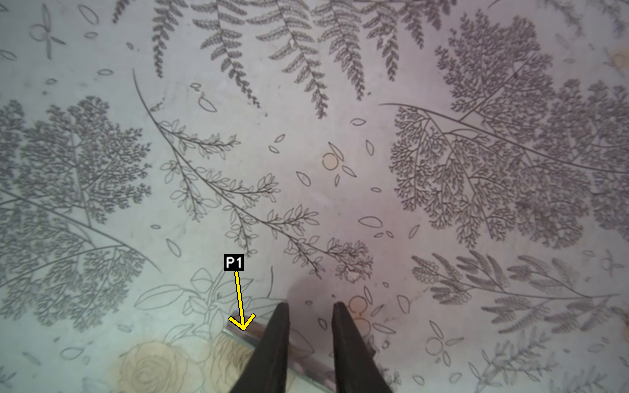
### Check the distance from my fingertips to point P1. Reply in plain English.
Estimated at 2.9 cm.

